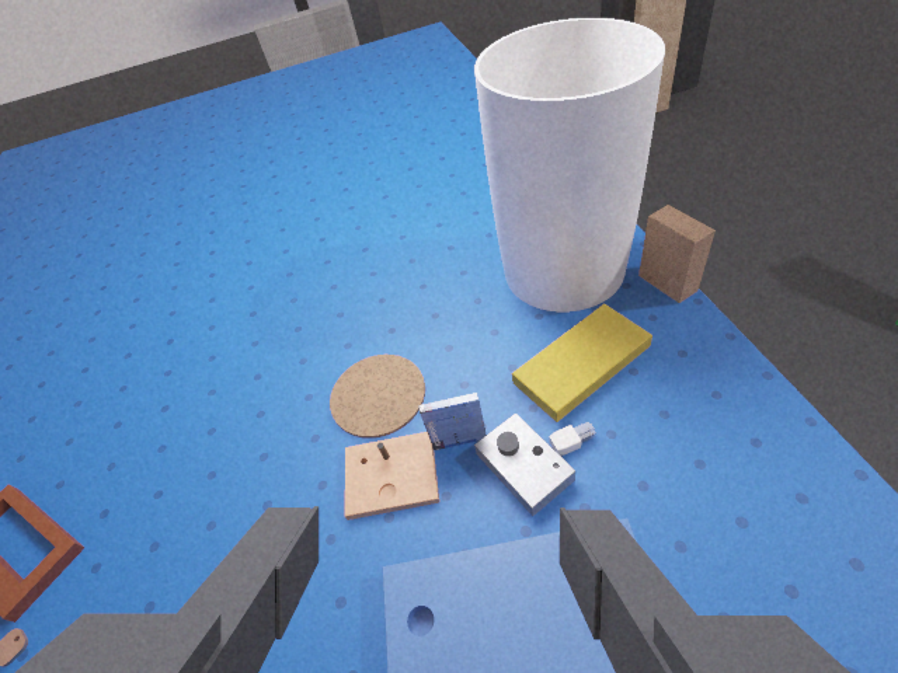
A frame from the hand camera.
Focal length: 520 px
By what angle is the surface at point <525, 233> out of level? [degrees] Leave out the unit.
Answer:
88
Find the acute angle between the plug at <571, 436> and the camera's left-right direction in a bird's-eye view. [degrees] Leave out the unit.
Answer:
21
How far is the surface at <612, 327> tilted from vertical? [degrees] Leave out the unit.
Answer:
90
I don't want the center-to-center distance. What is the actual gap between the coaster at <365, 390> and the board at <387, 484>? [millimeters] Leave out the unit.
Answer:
8
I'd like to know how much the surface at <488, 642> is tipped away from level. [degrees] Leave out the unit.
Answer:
0
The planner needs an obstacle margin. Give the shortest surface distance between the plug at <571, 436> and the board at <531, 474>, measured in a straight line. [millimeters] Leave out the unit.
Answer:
4
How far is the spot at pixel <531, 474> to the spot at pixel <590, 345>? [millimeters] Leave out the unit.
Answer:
136
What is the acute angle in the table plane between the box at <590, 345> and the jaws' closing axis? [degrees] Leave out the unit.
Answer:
37
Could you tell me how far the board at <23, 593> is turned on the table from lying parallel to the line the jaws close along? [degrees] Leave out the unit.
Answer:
31
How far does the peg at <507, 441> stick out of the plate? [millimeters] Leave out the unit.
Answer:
9
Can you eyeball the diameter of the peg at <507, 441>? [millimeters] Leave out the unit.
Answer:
18
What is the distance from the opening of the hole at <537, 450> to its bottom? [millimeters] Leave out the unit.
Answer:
9
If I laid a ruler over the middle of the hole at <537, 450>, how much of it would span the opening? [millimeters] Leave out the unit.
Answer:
9
